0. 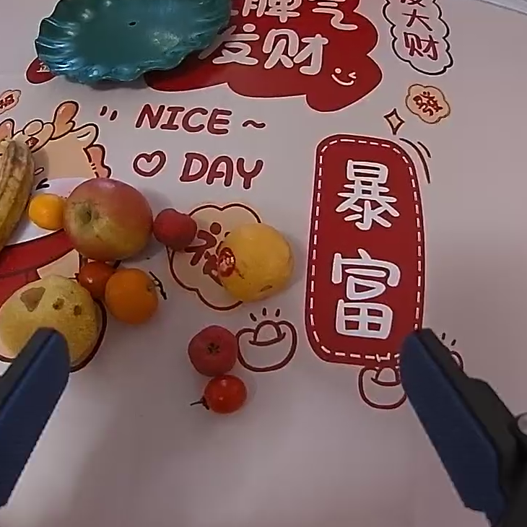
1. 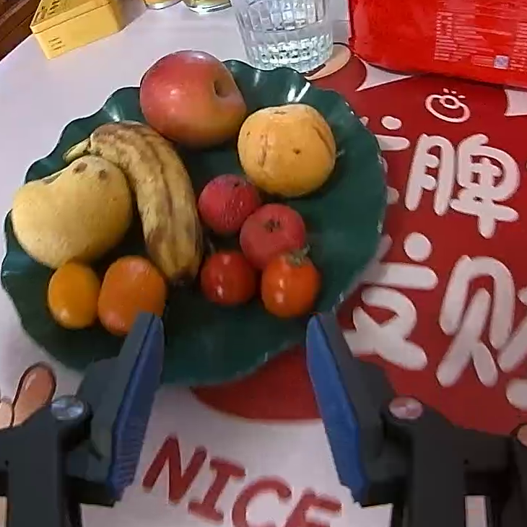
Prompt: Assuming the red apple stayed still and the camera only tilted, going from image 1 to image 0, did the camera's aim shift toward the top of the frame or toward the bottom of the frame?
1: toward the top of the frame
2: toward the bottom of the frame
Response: 1

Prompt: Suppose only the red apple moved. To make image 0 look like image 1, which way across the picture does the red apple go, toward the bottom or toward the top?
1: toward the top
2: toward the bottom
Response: 1

